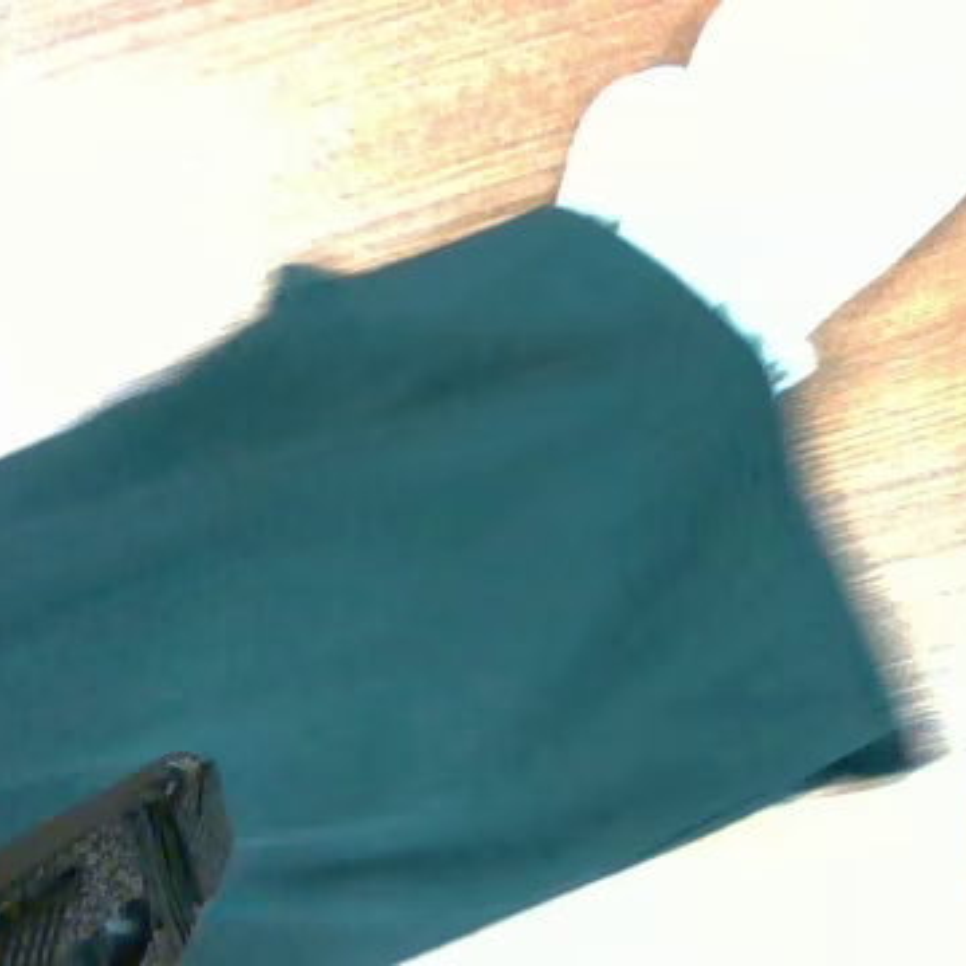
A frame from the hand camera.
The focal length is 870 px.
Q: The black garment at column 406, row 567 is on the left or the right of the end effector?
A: left
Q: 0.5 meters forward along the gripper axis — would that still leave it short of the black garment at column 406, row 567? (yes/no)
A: no
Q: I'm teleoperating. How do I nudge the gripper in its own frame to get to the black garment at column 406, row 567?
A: 0.078 meters to the left, then 0.099 meters down, then 0.219 meters forward
